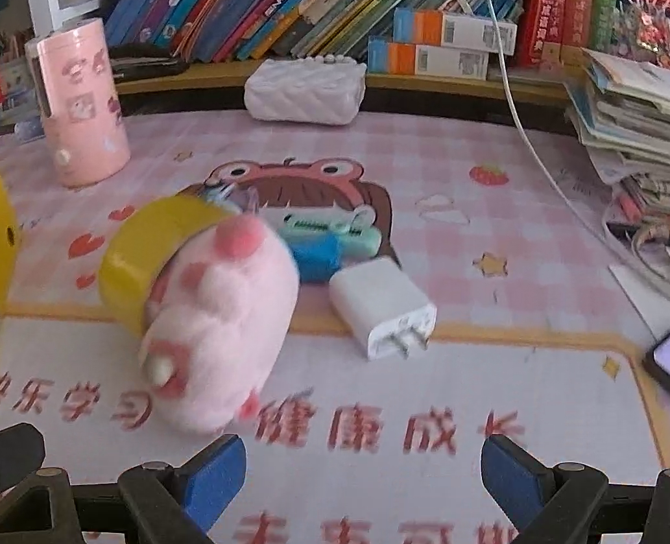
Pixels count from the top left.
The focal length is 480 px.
Prompt: Which has the larger depth value, point (143, 86) or point (495, 233)? Tell me briefly.
Response: point (143, 86)

Prompt: how far apart point (517, 196) and point (495, 233)
Use millimeters. Tell me briefly.
Response: Roughly 69 millimeters.

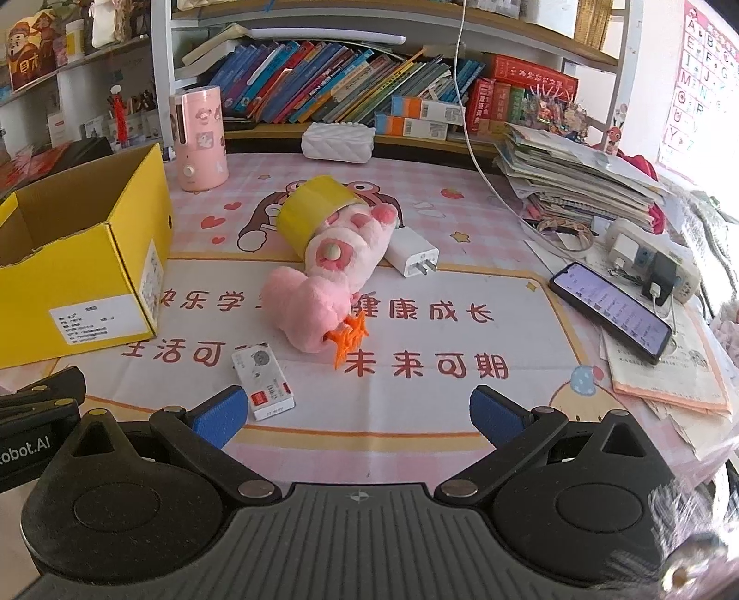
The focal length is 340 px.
Prompt: Which has the larger depth value, point (135, 254) or point (536, 166)? Tell me briefly.
Response: point (536, 166)

Prompt: how far apart point (536, 166) and point (150, 292)
Use millimeters. Tell me briefly.
Response: Roughly 525 millimeters.

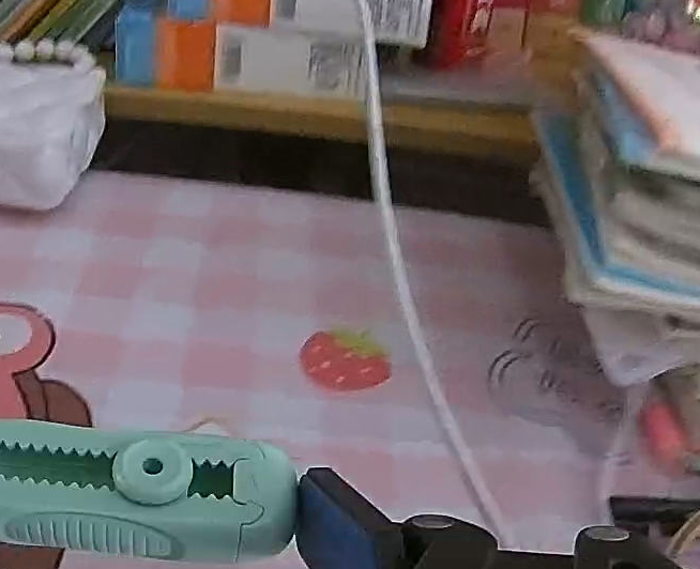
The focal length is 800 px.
Prompt: Which has the larger depth value, point (550, 389) or point (321, 199)? Tell me briefly.
Response: point (321, 199)

Prompt: how far apart point (487, 303) and point (321, 199)
Use millimeters. Tell me briefly.
Response: Roughly 115 millimeters.

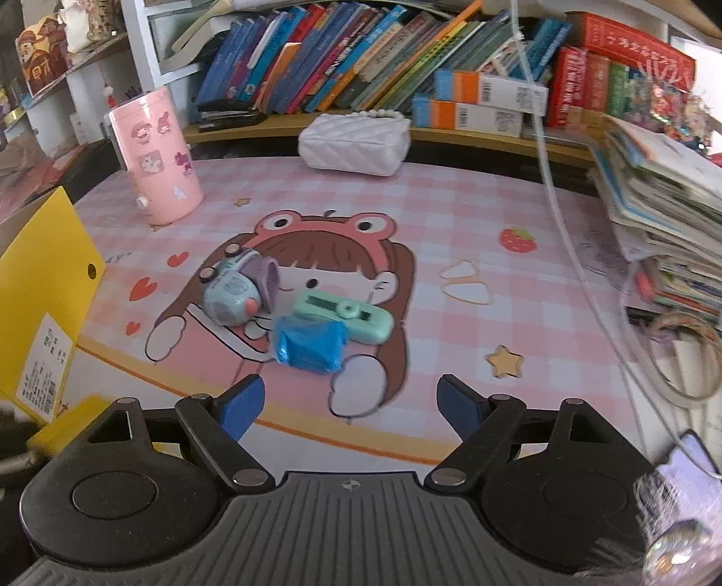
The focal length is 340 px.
Prompt: Which has the larger depth value, point (127, 77) or point (254, 269)? Tell me briefly.
Response: point (127, 77)

Prompt: how far apart point (381, 365) and point (475, 107)
Use millimeters. Tell me briefly.
Response: Roughly 351 millimeters.

